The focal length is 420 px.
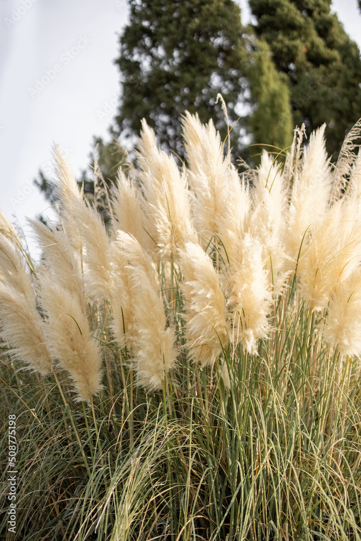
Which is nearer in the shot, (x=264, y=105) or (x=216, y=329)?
(x=216, y=329)

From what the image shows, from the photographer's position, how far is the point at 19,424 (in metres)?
2.14

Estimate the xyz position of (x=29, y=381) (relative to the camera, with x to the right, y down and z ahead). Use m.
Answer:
(-0.89, 0.65, 2.46)

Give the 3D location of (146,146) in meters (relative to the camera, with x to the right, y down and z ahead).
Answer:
(-0.19, -0.68, 2.31)

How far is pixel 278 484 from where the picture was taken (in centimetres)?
153

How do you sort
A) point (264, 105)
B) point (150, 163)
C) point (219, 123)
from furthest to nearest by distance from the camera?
1. point (219, 123)
2. point (264, 105)
3. point (150, 163)

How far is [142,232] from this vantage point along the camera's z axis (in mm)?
2084

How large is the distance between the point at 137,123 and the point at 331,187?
47.4ft

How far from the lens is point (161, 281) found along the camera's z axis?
2.32 metres

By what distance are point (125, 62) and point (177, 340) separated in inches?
633

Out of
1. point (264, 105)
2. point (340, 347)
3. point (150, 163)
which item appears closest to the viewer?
point (340, 347)

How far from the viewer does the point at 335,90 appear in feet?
47.4

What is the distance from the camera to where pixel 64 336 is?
157 centimetres

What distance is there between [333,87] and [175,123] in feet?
18.6

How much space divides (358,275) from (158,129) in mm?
14858

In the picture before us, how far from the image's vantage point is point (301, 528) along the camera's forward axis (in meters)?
1.62

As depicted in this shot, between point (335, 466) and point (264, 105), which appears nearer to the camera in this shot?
point (335, 466)

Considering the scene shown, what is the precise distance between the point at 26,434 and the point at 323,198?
1835mm

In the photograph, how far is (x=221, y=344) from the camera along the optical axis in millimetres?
1523

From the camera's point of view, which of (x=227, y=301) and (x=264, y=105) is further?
(x=264, y=105)

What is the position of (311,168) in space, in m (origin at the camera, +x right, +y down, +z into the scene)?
(0.67, -0.52, 2.13)

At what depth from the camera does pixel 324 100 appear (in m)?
13.6

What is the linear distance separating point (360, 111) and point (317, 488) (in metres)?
13.3
